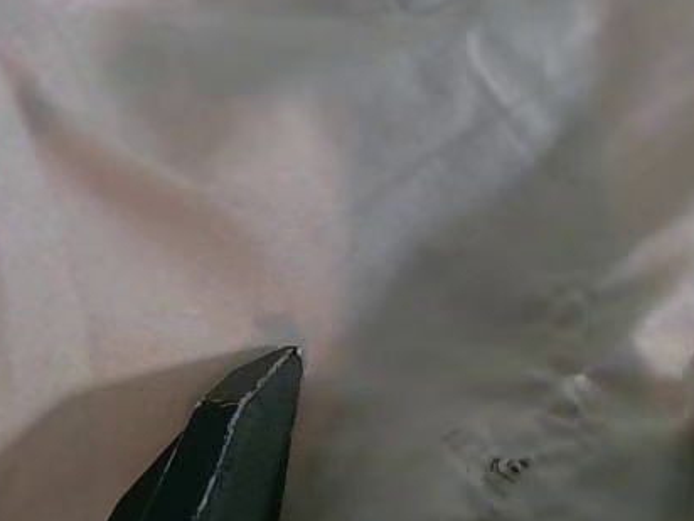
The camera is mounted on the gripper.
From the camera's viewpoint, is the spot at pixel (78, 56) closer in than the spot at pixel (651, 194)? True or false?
false
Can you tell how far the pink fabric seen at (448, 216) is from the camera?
It's about 4.8 inches away.
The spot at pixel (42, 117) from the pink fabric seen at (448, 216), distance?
It comes to 2.8 inches.
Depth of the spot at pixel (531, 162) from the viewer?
Close to 4.8 inches.
